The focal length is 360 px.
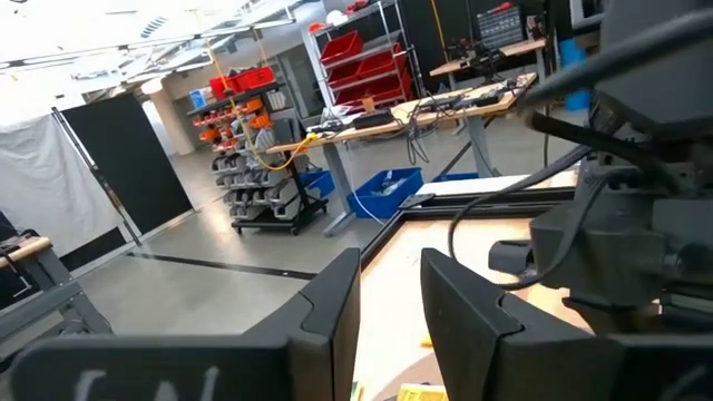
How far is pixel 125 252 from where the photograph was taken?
4.104 m

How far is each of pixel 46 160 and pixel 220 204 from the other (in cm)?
185.5

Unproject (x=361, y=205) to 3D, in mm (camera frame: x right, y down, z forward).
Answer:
(17, 14, 2868)

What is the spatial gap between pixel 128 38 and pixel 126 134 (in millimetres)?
1548

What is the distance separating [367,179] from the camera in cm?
343.9

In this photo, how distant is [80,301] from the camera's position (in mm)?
2192

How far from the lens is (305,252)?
2749mm

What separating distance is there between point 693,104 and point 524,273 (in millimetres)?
143

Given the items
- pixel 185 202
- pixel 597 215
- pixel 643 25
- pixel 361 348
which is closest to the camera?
pixel 643 25

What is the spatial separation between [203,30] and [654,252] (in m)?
5.941

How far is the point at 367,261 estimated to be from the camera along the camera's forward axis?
62.4 centimetres

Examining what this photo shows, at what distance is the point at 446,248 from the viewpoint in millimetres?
591

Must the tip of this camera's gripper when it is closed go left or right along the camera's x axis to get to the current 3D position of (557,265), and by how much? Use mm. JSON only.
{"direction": "right", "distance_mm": 81}

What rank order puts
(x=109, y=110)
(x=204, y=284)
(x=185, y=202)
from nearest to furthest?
(x=204, y=284) < (x=109, y=110) < (x=185, y=202)

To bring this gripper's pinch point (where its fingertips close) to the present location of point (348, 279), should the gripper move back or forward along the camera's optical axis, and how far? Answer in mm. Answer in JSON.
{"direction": "back", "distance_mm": 28}

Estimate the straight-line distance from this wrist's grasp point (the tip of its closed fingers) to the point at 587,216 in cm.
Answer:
10.7

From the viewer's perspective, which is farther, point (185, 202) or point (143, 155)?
point (185, 202)

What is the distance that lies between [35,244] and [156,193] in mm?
2416

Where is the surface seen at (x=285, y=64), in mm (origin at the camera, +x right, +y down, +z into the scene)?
(-1095, -2077, 5347)

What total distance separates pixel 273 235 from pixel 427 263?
3.294 m

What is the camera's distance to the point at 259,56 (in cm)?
538.4

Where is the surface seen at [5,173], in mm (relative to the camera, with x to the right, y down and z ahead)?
(-3376, -291, 3405)

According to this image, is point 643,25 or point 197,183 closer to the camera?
point 643,25

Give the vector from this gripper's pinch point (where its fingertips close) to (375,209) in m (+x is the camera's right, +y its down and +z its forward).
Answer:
(0.119, 0.030, 2.705)

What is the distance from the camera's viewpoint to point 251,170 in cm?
306.7

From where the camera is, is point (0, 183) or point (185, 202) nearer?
point (0, 183)

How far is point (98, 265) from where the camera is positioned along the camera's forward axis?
12.896 ft
